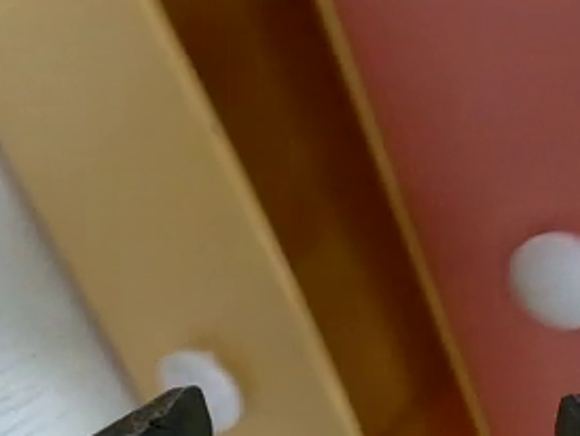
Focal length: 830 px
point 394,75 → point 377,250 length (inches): 4.6
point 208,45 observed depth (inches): 9.6
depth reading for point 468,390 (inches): 8.0
